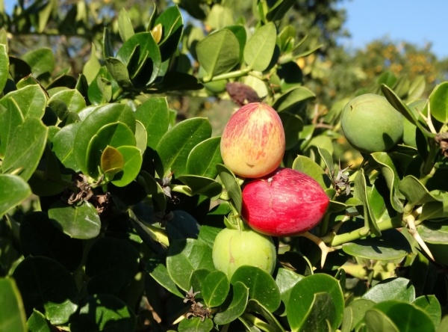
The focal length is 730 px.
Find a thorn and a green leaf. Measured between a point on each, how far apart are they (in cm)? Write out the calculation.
Thorn: pixel (320, 246), depth ≈ 41.6 cm
Green leaf: pixel (96, 125), depth ≈ 39.5 cm
Difference in the image plane ≈ 14.1 cm
Depth difference = 41.6 - 39.5 = 2.1 cm
Total distance = sqrt(difference in the image plane^2 + depth difference^2) = sqrt(14.1^2 + 2.1^2) = 14.3 cm
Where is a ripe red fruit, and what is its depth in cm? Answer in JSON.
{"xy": [284, 203], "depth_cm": 39.0}
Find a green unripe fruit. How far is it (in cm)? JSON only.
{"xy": [243, 251], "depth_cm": 39.5}
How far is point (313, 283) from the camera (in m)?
0.379
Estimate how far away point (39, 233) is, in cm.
42.9
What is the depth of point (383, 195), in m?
0.417
